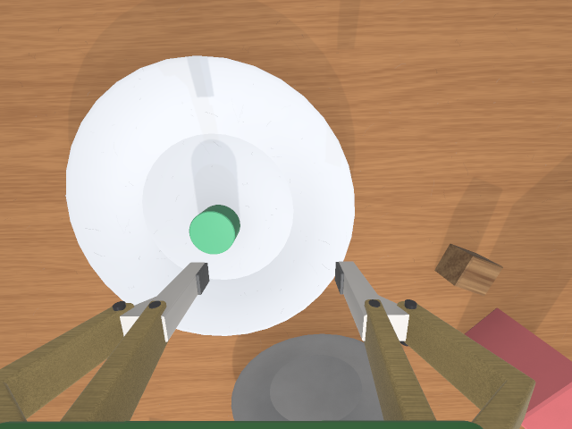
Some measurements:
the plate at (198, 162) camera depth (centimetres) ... 18
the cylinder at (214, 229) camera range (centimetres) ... 17
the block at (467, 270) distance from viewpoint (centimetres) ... 18
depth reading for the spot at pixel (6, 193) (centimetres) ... 19
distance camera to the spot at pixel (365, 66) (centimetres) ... 17
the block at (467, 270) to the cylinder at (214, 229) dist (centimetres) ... 20
